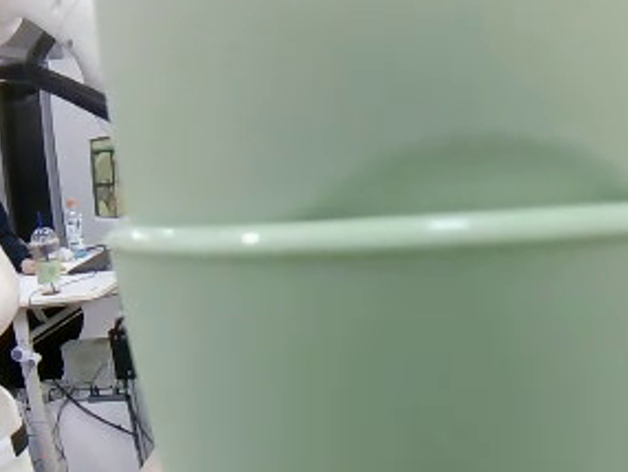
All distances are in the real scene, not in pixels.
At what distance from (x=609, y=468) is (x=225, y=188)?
4.0cm

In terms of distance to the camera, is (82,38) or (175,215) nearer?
(175,215)

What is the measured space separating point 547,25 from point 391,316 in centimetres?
2.6

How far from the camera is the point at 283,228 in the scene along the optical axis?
0.209ft

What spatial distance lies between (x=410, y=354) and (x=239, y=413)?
17 mm

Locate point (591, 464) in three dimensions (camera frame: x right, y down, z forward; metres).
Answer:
(0.023, 0.019, 0.062)

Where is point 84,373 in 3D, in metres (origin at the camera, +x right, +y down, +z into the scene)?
(-0.780, 0.441, 2.585)

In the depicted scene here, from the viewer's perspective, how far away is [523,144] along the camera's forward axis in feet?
0.20

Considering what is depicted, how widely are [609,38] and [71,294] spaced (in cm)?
244.8

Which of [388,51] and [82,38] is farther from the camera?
[82,38]

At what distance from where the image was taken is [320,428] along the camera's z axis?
0.212 ft

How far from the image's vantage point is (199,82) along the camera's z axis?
67mm

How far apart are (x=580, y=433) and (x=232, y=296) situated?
3.1cm

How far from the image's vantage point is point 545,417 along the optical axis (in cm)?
6.0

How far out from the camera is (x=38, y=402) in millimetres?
2308

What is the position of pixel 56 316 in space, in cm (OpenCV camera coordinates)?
(-85.3, 24.0, 252.5)

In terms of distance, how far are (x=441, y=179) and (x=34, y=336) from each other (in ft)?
8.54

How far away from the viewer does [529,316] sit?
5.9 centimetres

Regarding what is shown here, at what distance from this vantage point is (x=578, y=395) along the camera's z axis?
0.197 feet

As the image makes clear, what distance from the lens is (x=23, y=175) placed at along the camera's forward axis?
14.076 ft

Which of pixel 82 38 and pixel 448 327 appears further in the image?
pixel 82 38
